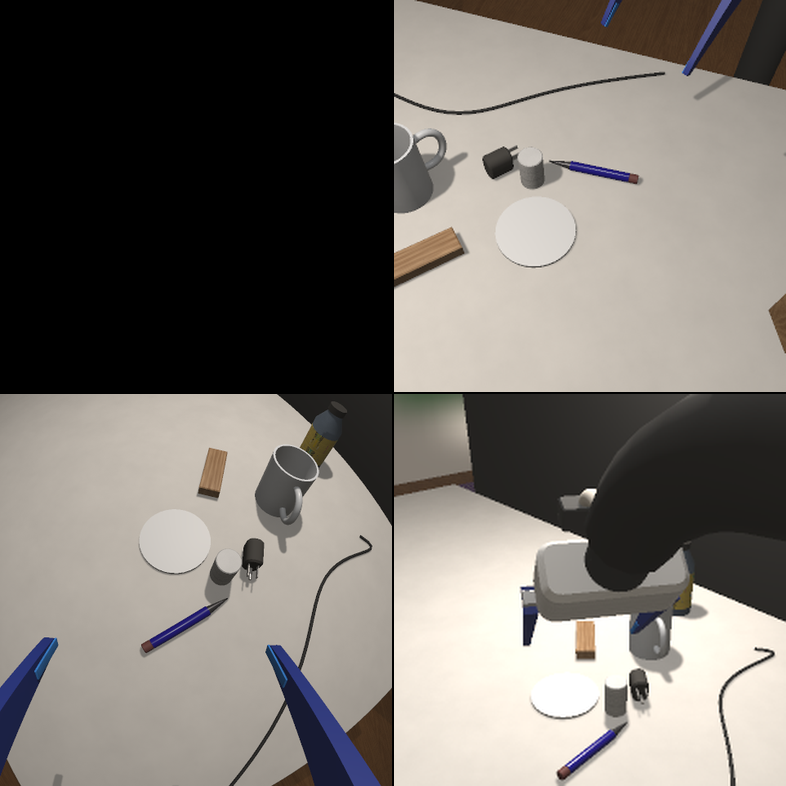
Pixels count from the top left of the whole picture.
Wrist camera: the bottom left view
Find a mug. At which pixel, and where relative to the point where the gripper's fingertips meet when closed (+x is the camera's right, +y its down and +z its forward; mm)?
[285,485], offset (138, -164, 189)

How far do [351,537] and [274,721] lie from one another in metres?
0.325

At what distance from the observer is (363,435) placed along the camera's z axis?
0.418 meters

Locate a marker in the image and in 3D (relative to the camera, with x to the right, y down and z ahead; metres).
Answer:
(180,627), at (-0.018, 0.045, 0.305)

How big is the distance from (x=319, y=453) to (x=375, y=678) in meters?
0.388

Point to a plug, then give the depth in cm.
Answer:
[252, 557], 31.3 cm

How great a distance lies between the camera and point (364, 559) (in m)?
0.376

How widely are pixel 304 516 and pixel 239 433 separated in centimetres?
20.5

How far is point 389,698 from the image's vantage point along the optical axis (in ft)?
3.822

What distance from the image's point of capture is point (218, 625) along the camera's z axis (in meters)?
0.323

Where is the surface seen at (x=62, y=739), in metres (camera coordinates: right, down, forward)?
(-0.171, 0.202, 0.261)

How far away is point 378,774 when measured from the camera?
103.1 cm

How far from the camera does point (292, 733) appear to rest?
0.294m

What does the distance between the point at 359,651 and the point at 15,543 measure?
1.874 feet

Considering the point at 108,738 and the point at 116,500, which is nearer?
the point at 108,738

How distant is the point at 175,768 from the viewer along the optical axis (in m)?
0.269

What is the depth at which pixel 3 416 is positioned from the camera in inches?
16.09

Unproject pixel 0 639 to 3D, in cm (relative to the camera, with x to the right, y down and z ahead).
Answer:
(-28.1, 7.4, 28.5)

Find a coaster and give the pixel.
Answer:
[175, 541]

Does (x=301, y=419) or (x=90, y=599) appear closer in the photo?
(x=90, y=599)

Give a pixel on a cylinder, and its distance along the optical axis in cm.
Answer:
(225, 566), 29.0 cm
